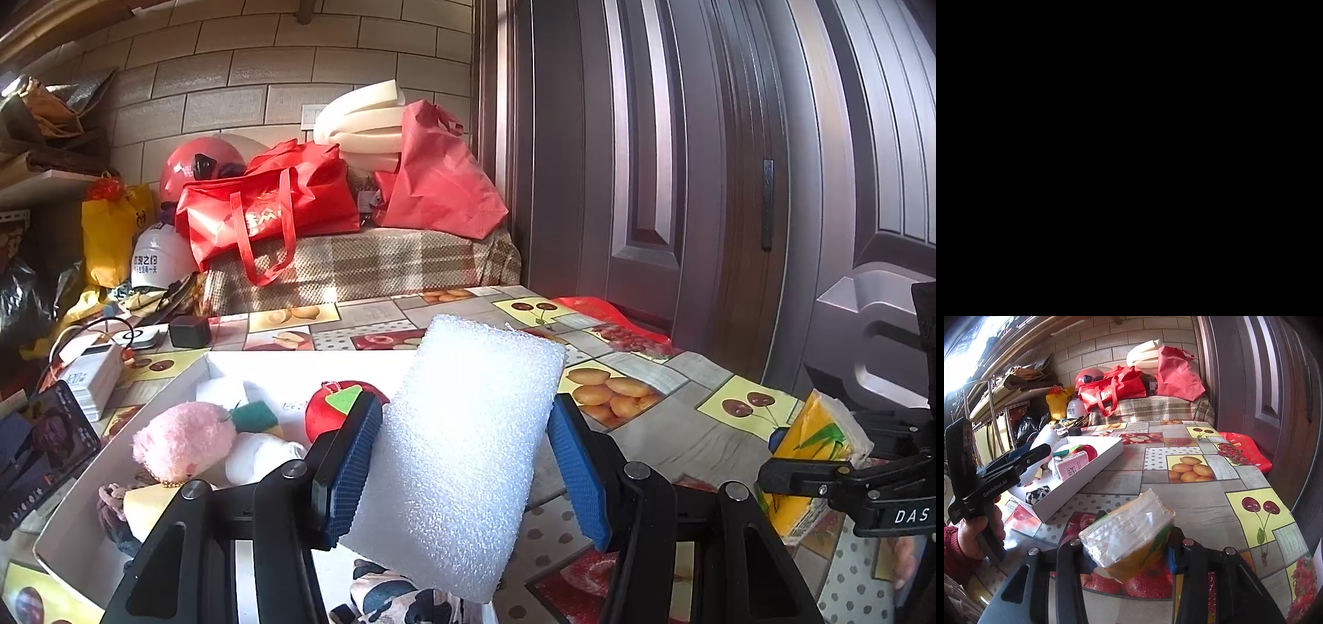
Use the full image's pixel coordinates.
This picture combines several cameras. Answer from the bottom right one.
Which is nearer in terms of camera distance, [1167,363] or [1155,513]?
[1155,513]

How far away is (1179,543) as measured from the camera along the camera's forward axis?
81mm

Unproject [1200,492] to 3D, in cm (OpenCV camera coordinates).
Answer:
(12.2, 2.8, 23.9)

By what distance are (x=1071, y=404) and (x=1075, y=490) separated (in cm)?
91.7

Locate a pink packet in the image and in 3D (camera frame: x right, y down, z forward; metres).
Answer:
(1072, 468), at (-0.125, -0.019, 0.290)

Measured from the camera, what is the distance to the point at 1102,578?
134 millimetres

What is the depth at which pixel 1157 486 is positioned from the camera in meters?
0.272

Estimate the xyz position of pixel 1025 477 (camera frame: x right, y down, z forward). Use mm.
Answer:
(-154, 2, 173)

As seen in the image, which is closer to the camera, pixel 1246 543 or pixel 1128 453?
pixel 1246 543

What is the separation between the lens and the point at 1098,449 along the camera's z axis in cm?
43.8

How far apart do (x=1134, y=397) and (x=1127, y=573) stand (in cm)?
85.2

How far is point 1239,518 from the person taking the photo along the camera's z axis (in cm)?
17.1

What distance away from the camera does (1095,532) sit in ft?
0.265

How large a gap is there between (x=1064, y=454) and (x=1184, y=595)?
41.0 centimetres

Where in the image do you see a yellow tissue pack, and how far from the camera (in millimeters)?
[1131,536], 77 millimeters

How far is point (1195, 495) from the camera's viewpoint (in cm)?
23.5

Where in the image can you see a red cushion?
[1244, 453]

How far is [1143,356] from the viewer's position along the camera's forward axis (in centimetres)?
64.0

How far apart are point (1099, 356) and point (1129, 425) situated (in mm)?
808

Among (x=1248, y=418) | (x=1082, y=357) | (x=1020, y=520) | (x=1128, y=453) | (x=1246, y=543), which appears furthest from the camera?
(x=1082, y=357)
